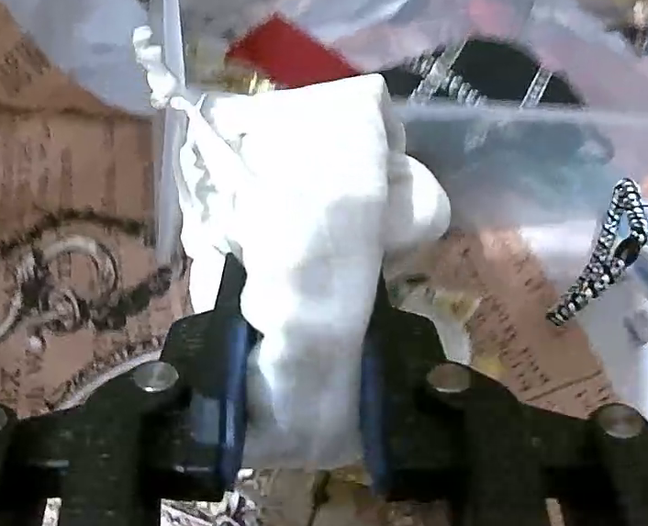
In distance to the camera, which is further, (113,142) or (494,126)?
(113,142)

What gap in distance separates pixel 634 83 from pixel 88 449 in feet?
1.027

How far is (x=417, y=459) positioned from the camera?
0.242 ft

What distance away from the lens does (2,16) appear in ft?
0.611

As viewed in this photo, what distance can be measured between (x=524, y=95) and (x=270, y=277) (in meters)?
0.211

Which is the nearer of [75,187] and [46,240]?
[46,240]

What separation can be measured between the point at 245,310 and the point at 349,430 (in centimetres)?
2.9

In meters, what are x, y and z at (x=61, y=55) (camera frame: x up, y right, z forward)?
(0.101, -0.136, 0.252)

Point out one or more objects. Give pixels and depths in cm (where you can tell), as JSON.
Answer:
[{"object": "white cloth pouch", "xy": [305, 196], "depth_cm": 10.1}, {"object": "clear plastic bin", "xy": [488, 123]}]

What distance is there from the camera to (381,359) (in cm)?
8.9

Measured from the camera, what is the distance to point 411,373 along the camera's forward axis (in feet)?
0.287

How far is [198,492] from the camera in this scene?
0.074 m

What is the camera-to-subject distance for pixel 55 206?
0.704ft

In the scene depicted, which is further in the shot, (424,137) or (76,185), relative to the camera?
(76,185)

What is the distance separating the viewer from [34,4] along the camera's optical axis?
22.8 centimetres

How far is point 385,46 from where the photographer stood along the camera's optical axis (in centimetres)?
34.9

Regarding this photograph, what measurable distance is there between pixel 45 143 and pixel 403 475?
0.225 meters

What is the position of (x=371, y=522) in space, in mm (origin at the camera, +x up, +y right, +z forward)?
(-82, 15, 163)
